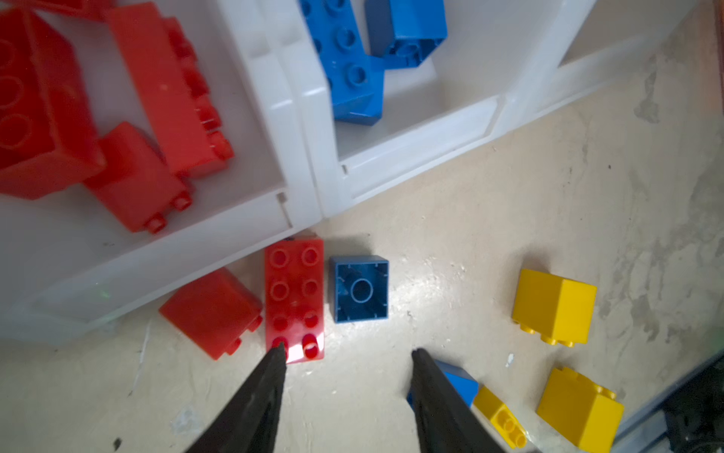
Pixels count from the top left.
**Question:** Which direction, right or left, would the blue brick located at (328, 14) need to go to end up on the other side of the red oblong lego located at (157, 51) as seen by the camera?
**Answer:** Left.

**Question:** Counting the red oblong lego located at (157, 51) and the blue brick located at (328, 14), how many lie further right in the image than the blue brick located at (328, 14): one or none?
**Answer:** None.

